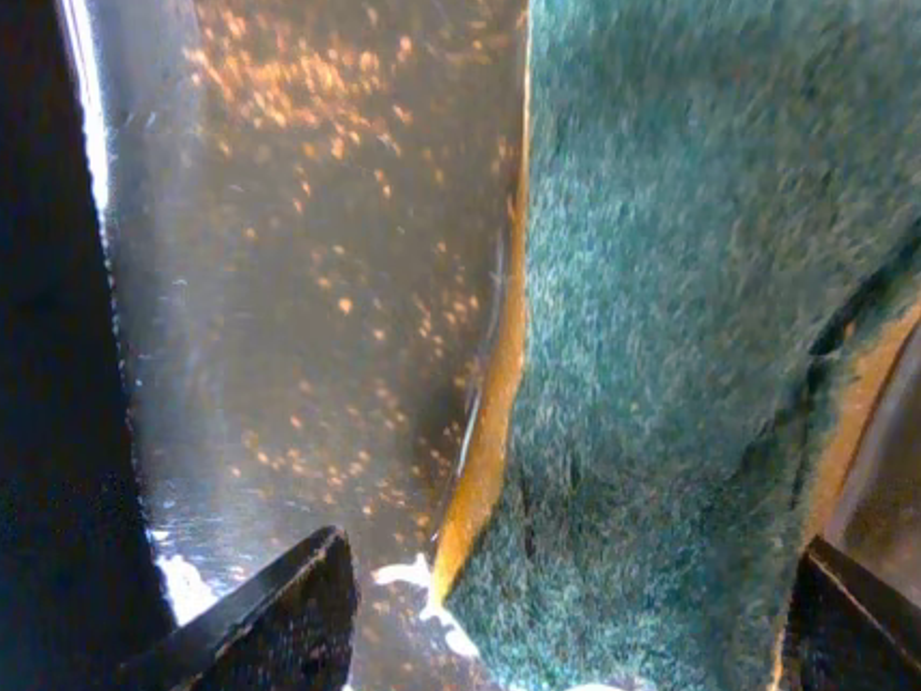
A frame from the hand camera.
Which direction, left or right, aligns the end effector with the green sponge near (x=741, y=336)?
right
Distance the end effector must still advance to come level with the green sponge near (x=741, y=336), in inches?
0.4
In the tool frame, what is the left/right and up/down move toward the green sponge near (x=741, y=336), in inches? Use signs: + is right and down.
[0.9, -1.2]
